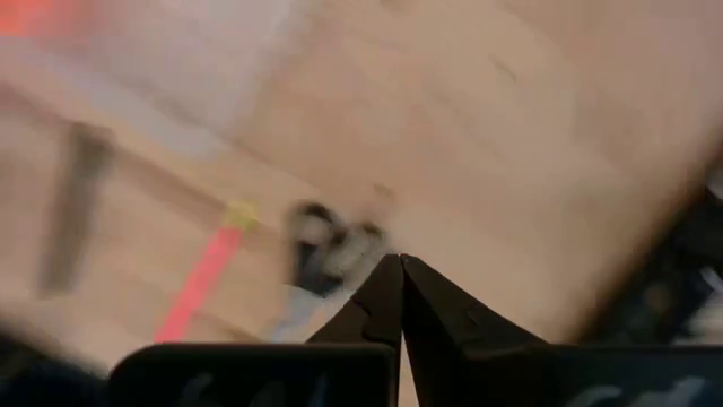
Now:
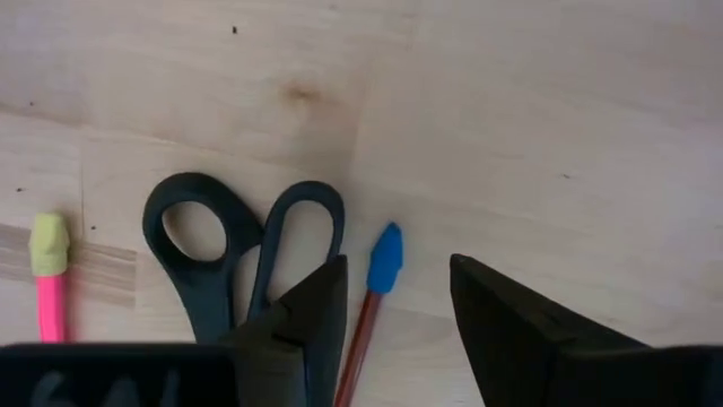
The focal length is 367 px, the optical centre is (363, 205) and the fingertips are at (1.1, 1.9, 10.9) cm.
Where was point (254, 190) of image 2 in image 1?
[344, 217]
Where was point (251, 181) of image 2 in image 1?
[344, 213]
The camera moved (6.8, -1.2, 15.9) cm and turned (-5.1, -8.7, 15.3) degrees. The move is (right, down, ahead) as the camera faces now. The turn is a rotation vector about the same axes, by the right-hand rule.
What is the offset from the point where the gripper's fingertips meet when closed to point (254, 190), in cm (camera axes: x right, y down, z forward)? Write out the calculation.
Same point in image 1: (344, 217)
Lens distortion: small
With the camera's turn undone = (344, 217) rotated by (5.1, 8.7, -15.3) degrees = (399, 182)
Disparity in x = 399 − 254 = 145 px
Pixels from centre = 399 − 363 = 36 px
Depth = (focal length × move right − pixels from centre × move ahead) ÷ disparity = (367 × 6.8 − 36 × 15.9) ÷ 145 = (2495.6 − 572.4) ÷ 145 = 1923.2 ÷ 145 = 13.3 cm
Right of the camera = (x − centre x) × depth ÷ focal length = (254 − 363) × 13.3 ÷ 367 = -4.0 cm
Down from the camera = (y − centre y) × depth ÷ focal length = (190 − 205) × 13.3 ÷ 367 = -0.5 cm
Offset = (right, down, depth) − fingertips = (-4.0, -0.5, 13.3) − (1.1, 1.9, 10.9) = (-5.1, -2.4, 2.4) cm
Between the fingers? no
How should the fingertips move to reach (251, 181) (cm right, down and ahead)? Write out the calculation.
Same point in image 1: (344, 213)
Lens distortion: small
With the camera's turn undone = (344, 213) rotated by (5.1, 8.7, -15.3) degrees = (398, 178)
Disparity in x = 398 − 251 = 147 px
Pixels from centre = 398 − 363 = 35 px
Depth = (focal length × move right − pixels from centre × move ahead) ÷ disparity = (367 × 6.8 − 35 × 15.9) ÷ 147 = (2495.6 − 556.5) ÷ 147 = 1939.1 ÷ 147 = 13.2 cm
Right of the camera = (x − centre x) × depth ÷ focal length = (251 − 363) × 13.2 ÷ 367 = -4.0 cm
Down from the camera = (y − centre y) × depth ÷ focal length = (181 − 205) × 13.2 ÷ 367 = -0.9 cm
Offset = (right, down, depth) − fingertips = (-4.0, -0.9, 13.2) − (1.1, 1.9, 10.9) = (-5.1, -2.8, 2.3) cm
Between the fingers? no
